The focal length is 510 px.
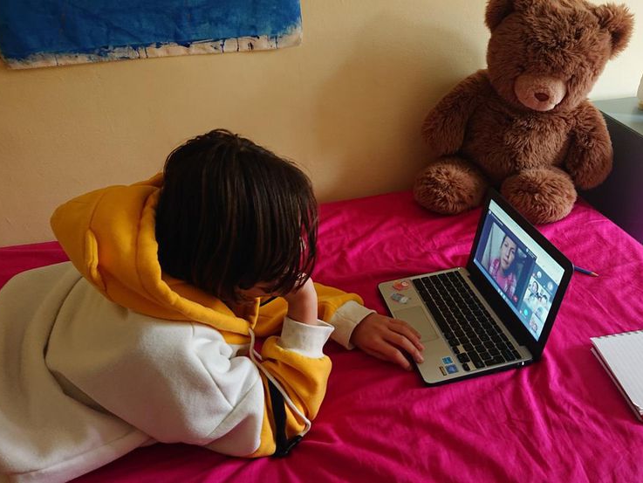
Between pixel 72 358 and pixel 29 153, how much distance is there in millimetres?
747

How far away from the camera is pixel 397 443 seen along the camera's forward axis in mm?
744

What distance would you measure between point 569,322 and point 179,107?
97 cm

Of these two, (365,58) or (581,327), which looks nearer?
(581,327)

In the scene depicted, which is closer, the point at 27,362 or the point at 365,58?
the point at 27,362

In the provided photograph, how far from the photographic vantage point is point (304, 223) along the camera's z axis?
26.8 inches

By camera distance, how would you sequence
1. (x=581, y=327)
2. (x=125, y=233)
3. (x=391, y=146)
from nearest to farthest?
1. (x=125, y=233)
2. (x=581, y=327)
3. (x=391, y=146)

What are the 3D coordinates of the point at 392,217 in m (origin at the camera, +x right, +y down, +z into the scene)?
(0.18, -0.06, 1.29)

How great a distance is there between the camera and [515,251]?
0.89 metres

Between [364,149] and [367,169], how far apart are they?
0.06 metres

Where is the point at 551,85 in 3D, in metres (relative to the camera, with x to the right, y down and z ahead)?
(0.51, -0.34, 1.12)

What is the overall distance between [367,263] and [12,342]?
0.69m

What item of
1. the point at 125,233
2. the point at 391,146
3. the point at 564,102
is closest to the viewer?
the point at 125,233

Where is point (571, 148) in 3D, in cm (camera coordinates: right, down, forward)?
(62, -23, 127)

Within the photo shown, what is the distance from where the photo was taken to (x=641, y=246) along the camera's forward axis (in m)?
1.09

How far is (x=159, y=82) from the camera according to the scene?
3.88 feet

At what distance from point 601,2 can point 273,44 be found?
0.83 metres

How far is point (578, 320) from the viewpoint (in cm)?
92

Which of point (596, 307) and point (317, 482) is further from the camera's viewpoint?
point (596, 307)

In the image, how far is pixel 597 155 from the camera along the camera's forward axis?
123 centimetres

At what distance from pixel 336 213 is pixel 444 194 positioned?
0.91 feet

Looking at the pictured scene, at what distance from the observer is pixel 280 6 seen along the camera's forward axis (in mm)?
1127

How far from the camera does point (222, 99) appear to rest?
1.24m
